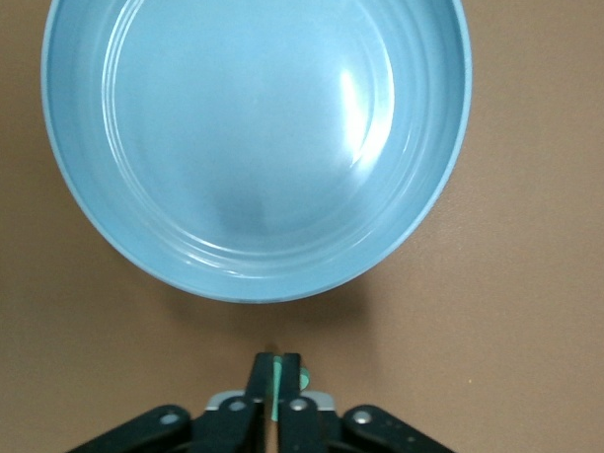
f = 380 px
So how far is the surface at (509, 174) from the blue plate at (249, 138) in mm? 132 mm
Find the depth of the blue plate at (249, 138). In mm, please. 196 mm
Say whether the surface at (344, 318) is located less than 100 mm from the camera that shot this. Nope
hey which is further back, the surface at (278, 439) or the surface at (509, 174) The surface at (509, 174)
Does the surface at (210, 367) fall at a range of less than 100 mm from the camera? Nope
